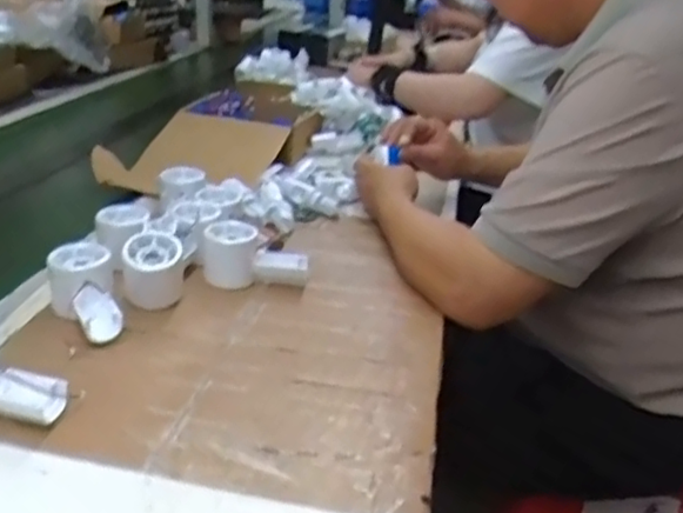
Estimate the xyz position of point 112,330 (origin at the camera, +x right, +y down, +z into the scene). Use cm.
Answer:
(-20.8, 6.7, 65.3)

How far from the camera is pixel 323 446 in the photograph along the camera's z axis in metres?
0.55

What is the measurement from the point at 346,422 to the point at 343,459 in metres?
0.04

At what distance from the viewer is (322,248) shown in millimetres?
871

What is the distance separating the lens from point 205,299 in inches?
30.07

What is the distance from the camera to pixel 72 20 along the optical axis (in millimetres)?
1549

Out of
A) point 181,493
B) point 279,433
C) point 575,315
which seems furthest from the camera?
point 575,315

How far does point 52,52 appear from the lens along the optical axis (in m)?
1.64

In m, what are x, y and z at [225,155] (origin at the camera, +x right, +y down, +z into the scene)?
(-0.174, -0.150, 1.067)

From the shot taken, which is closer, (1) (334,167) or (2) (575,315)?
(2) (575,315)

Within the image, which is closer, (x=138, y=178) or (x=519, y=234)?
(x=519, y=234)

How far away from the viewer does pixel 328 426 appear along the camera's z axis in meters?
0.57

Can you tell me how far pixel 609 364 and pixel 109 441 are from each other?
520 mm

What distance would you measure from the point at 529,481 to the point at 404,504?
377 millimetres

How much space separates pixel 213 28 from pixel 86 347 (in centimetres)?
201.8

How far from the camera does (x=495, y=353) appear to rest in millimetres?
808

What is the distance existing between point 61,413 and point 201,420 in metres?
0.11

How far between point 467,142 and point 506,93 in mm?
246

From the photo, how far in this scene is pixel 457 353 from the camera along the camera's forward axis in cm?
80.6

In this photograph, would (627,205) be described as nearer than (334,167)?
Yes

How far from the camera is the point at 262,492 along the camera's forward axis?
508 millimetres

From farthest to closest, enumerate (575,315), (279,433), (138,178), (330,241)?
1. (138,178)
2. (330,241)
3. (575,315)
4. (279,433)

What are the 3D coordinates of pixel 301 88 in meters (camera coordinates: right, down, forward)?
(-0.080, -0.334, 1.425)
